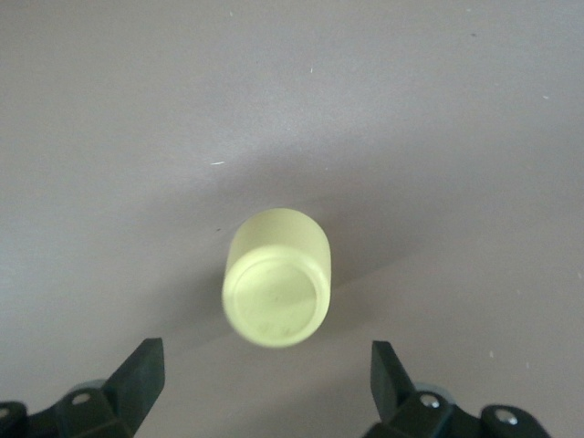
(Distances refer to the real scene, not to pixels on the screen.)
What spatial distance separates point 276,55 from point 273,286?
161 millimetres

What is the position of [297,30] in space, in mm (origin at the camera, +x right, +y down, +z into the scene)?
(2, -130, 241)

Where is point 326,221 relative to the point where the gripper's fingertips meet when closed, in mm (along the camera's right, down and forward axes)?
(34, -59, 97)

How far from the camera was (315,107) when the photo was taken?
249 mm

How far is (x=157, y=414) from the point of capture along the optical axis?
28.1cm

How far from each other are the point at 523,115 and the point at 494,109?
0.02 metres

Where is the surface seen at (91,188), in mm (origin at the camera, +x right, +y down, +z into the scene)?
(-147, -23, 254)

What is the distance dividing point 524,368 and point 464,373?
49 mm

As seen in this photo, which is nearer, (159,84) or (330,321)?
(159,84)

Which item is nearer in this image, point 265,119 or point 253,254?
point 253,254

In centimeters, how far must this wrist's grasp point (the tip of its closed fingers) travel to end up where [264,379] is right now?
13.3

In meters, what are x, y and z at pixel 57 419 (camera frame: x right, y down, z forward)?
(-0.067, 0.056, 0.099)

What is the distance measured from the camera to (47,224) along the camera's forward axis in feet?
0.84

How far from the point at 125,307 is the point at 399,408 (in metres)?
0.23

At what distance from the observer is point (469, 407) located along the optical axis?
285 mm

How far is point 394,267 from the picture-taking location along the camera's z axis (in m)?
0.27

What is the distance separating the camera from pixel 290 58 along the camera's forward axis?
9.60 inches

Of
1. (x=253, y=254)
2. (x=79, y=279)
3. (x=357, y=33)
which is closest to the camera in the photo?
(x=253, y=254)

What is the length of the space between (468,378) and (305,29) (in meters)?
0.29

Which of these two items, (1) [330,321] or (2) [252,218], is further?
(1) [330,321]

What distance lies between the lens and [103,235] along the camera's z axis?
0.26 m

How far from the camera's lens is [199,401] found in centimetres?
28.0

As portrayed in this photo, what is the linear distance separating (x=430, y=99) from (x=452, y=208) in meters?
0.08

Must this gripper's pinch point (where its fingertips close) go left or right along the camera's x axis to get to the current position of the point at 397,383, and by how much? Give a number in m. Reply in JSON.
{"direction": "right", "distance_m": 0.045}

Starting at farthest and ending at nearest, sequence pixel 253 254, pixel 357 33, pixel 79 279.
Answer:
pixel 79 279 → pixel 357 33 → pixel 253 254

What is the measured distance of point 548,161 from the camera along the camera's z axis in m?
0.26

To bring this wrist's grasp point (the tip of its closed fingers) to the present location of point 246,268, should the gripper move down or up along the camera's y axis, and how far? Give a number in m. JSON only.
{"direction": "up", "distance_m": 0.035}
